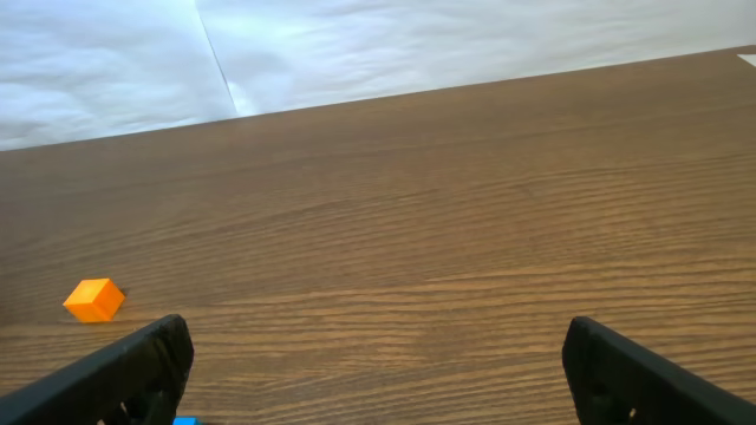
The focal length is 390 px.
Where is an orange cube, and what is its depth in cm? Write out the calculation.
Pixel: (96, 299)
Opposite edges: (81, 320), (111, 281)
Size in the image = √((111 - 81)² + (320 - 281)²) = 49 px
Physical size ≈ 3.9 cm
Distance from the camera = focal length × physical size / size in the image = 390 × 3.9 / 49 = 31.0 cm
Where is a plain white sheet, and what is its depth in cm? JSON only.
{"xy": [111, 72], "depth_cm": 58.4}
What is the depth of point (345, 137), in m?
0.531
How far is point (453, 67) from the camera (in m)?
0.591
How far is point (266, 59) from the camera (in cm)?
57.6
